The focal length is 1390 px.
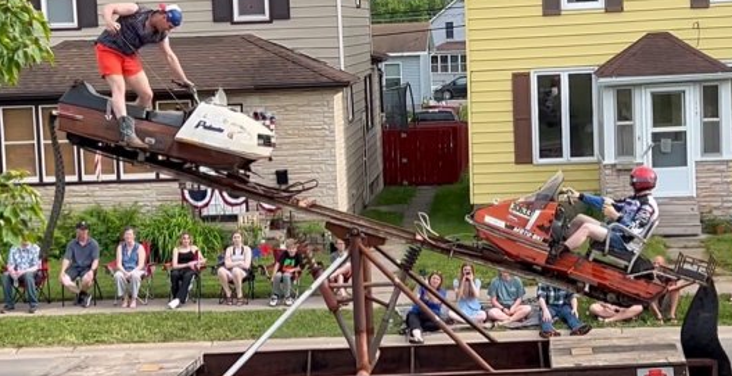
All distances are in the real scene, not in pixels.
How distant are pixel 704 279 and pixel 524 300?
739 cm

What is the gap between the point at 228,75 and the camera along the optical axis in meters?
25.5

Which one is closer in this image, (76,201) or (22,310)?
(22,310)

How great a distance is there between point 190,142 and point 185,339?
797cm

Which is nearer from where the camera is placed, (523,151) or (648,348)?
(648,348)

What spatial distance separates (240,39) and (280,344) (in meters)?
10.3

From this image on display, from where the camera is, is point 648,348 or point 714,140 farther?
point 714,140

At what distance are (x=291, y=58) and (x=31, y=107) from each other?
4.90m

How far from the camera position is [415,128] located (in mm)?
35859

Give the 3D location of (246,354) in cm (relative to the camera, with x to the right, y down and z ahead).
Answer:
(-99, 138, 1156)

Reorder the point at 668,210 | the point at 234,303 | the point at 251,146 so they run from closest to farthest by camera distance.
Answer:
the point at 251,146
the point at 234,303
the point at 668,210

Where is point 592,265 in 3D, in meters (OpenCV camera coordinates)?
(1.95, 0.67, 12.04)

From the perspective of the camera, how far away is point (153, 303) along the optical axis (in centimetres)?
2104

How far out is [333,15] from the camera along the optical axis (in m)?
27.0

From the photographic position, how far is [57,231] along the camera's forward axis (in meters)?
24.3

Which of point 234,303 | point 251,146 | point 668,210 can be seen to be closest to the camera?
point 251,146

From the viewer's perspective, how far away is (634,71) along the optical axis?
2552 centimetres

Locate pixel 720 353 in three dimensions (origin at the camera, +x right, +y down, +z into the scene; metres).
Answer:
(3.01, 1.40, 11.84)

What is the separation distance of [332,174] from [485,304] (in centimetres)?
744

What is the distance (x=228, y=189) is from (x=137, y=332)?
7.70m

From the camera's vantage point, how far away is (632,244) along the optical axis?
12.2m

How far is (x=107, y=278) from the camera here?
22722 mm

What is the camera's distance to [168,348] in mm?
18117
